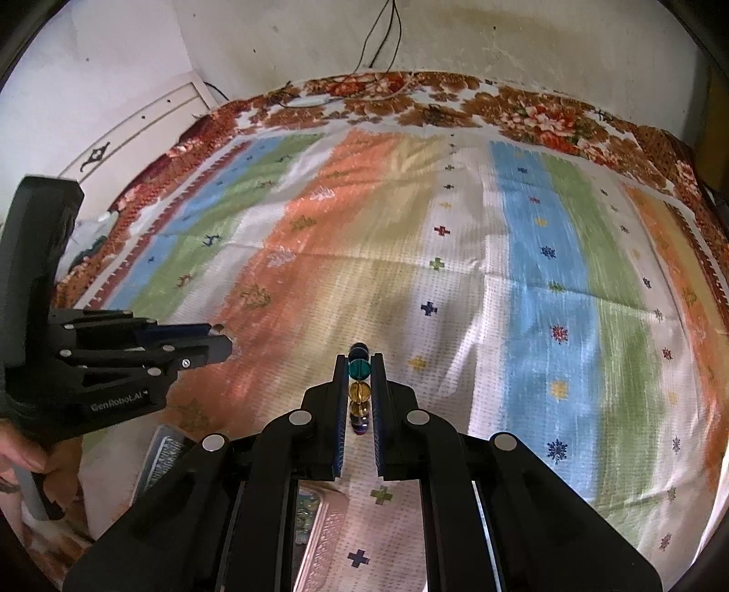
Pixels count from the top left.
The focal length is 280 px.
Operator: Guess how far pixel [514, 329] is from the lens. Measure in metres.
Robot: 0.242 m.
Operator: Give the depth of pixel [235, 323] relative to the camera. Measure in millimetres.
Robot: 287 mm.
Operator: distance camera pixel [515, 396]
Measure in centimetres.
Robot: 20.6 cm.
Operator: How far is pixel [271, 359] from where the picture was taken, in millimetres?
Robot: 256 mm.
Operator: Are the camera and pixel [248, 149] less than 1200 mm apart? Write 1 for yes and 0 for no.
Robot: 1
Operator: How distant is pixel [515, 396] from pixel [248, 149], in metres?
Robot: 0.759 m.
